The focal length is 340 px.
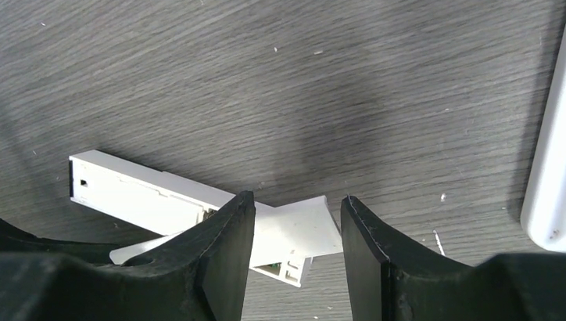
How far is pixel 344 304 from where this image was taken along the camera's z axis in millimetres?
190

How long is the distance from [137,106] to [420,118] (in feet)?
0.525

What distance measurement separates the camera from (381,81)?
154 millimetres

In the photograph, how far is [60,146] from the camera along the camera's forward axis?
9.36 inches

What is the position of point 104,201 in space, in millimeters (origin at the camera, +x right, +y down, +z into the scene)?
(-104, 24, 203)

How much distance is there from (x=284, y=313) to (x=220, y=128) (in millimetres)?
119

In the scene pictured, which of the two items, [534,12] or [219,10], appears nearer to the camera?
[534,12]

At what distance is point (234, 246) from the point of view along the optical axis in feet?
0.340

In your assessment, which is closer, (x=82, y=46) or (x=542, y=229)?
(x=542, y=229)

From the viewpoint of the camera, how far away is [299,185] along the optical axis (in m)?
0.182

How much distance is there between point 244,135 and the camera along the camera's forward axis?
0.611ft

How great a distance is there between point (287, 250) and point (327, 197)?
0.035m

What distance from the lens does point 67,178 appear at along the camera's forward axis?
9.57 inches

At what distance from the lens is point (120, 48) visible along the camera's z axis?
0.201 metres

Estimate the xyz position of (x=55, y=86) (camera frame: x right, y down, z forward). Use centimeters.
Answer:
(-14.6, -4.7, 22.6)

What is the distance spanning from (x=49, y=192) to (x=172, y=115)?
0.128m

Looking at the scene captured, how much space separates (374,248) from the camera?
8.5 cm

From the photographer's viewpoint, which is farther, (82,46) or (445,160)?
(82,46)

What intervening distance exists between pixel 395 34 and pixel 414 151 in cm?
5.4

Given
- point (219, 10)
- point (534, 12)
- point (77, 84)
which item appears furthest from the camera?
point (77, 84)

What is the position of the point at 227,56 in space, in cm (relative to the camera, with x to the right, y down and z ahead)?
(-2.8, -5.4, 17.9)

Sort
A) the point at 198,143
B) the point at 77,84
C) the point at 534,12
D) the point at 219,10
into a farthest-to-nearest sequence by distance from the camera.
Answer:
the point at 77,84
the point at 198,143
the point at 219,10
the point at 534,12
